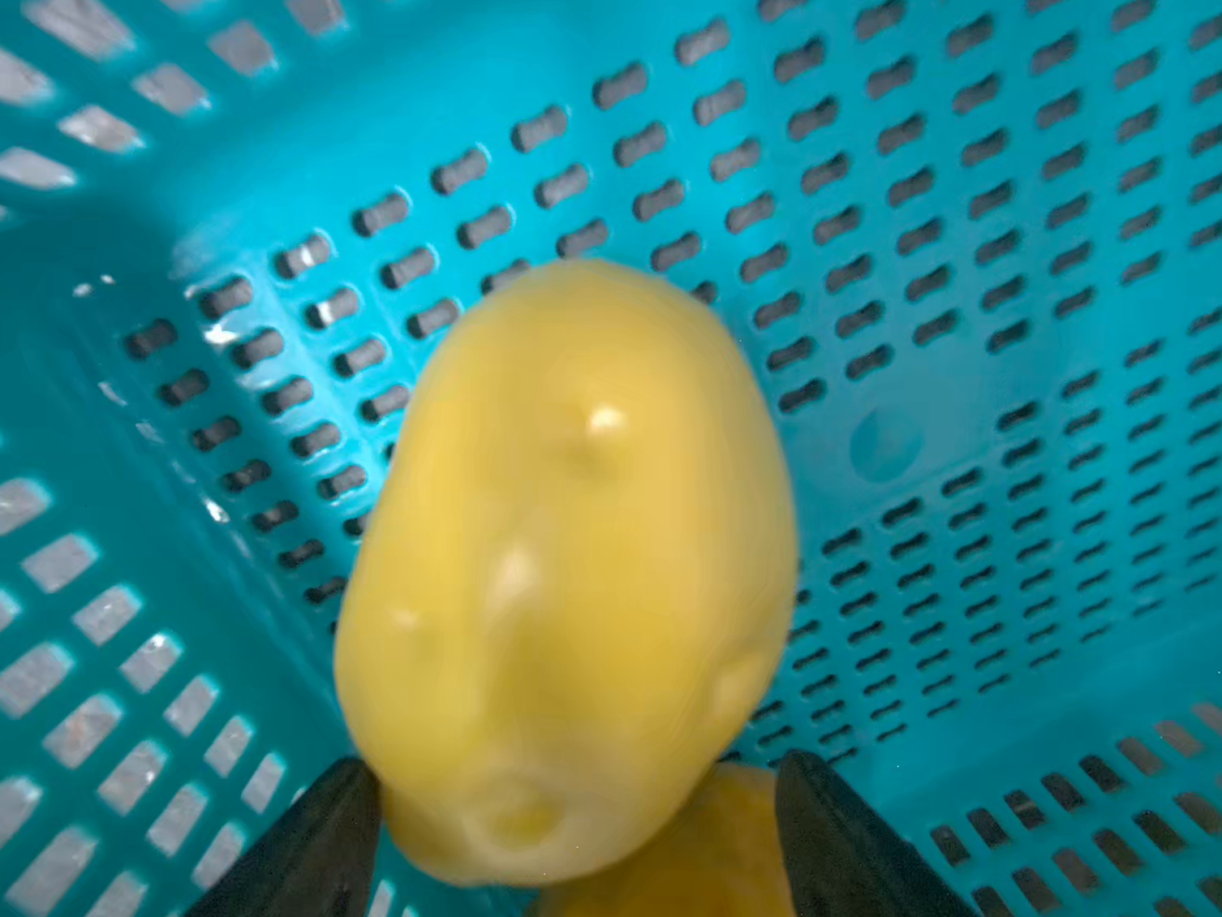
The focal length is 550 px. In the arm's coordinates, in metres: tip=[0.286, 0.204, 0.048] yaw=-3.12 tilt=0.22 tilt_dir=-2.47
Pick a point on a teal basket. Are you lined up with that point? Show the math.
Teal basket: at (1010, 211)
Going straight down, the gripper lands at: (555, 655)
Gap right in the image ≈ 0.089 m
Gap up in the image ≈ 0.088 m
Image right, in the arm's axes = (cos(yaw), sin(yaw)) = (cos(-3.12), sin(-3.12)) = (-1.000, -0.022)
Image up, in the arm's axes = (-sin(yaw), cos(yaw)) = (0.022, -1.000)
Move = gap right · image right + gap up · image up = 0.089 · (-1.000, -0.022) + 0.088 · (0.022, -1.000) = (-0.087, -0.090) m
Target = tip + move = (0.286, 0.204) + (-0.087, -0.090) = (0.199, 0.114) m
Distance to move = √((-0.087)² + (-0.090)²) = 0.125 m
Lined up (within 0.02 m)? 0.125 ≥ 0.02, so no
